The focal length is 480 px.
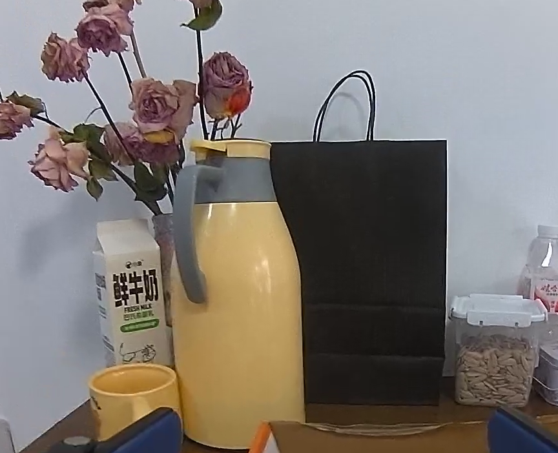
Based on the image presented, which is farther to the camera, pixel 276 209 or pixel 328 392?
pixel 328 392

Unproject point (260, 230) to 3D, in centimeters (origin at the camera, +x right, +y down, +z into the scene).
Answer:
(-1.8, 0.4, 47.2)

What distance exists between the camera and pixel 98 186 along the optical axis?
57.3 centimetres

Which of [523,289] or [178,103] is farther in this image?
[523,289]

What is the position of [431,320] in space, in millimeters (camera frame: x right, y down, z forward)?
(183, 112, 554)

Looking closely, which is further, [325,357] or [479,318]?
[325,357]

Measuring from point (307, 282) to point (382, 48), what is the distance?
36.1cm

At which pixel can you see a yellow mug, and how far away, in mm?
(132,397), 420 mm

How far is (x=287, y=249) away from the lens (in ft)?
1.613

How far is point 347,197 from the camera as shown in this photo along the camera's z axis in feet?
1.908

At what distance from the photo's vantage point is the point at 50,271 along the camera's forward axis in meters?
0.786

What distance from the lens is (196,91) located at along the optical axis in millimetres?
531

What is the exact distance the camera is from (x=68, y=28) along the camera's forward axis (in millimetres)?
767

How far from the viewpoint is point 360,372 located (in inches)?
22.50

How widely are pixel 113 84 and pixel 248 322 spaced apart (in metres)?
0.509

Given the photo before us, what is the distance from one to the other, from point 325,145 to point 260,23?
255 millimetres

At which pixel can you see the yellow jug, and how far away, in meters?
(236,306), 0.453 meters

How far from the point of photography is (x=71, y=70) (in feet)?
1.819

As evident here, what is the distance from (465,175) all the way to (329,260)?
0.242 meters
